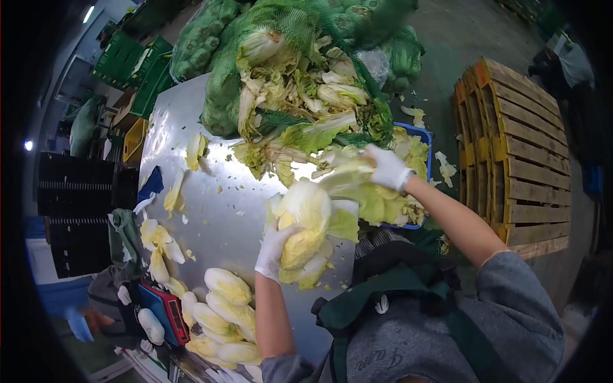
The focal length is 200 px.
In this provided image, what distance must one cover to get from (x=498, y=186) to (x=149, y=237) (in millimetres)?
1815

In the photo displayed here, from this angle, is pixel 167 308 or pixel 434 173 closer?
pixel 167 308

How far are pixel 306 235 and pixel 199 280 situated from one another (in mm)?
604

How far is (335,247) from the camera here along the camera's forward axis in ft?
1.778

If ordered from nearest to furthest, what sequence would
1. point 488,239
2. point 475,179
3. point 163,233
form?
1. point 488,239
2. point 163,233
3. point 475,179

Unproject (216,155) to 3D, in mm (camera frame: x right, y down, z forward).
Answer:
(-376, -142, 626)

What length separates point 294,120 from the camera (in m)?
0.492

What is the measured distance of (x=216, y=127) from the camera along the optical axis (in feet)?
1.808

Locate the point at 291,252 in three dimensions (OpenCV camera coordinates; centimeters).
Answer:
(-5.5, 10.9, 35.8)

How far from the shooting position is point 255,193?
593mm

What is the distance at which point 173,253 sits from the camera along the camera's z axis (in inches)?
24.87

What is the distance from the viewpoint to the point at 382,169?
14.87 inches

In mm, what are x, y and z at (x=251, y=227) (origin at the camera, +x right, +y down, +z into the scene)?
(-216, 102, 585)

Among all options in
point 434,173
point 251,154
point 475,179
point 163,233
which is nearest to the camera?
point 251,154

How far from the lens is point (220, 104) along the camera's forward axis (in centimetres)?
47.9

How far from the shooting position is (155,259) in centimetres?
62.0

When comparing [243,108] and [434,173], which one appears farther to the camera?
[434,173]

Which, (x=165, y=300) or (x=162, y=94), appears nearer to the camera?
(x=165, y=300)

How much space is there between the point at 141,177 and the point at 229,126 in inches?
29.11

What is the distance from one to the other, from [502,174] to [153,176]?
1756 millimetres

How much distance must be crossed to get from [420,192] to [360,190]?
7.96 inches

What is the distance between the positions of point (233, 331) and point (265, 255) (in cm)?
48.2

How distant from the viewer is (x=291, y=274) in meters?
0.538
